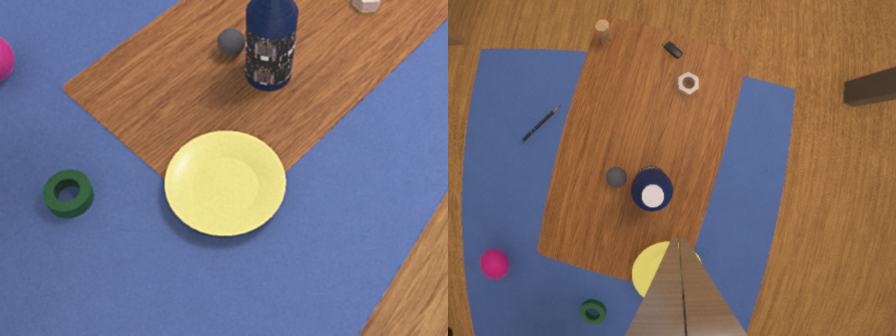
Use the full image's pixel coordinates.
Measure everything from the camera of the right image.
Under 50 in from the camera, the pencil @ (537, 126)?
yes
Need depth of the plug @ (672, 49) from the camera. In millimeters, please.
517 mm
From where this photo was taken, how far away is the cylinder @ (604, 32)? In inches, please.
17.8 in
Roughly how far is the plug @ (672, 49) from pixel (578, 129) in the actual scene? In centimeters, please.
24.2 cm
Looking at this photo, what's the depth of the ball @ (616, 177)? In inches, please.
19.5 in
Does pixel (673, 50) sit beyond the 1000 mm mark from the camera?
no
